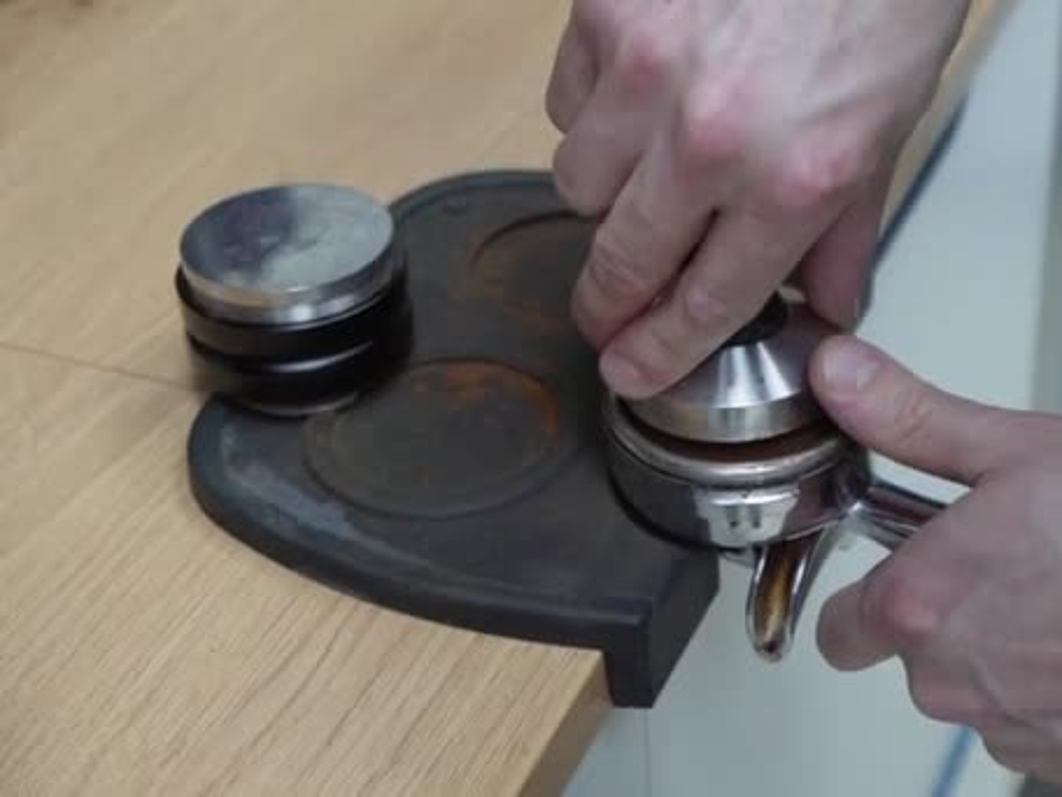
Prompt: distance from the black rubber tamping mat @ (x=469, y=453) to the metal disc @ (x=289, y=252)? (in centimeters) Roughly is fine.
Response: 7 centimeters

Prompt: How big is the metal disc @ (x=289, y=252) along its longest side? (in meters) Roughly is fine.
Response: 0.06 meters

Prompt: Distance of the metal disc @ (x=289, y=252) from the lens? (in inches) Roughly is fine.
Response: 28 inches

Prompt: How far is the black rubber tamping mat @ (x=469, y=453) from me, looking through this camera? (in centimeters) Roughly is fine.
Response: 71 centimeters

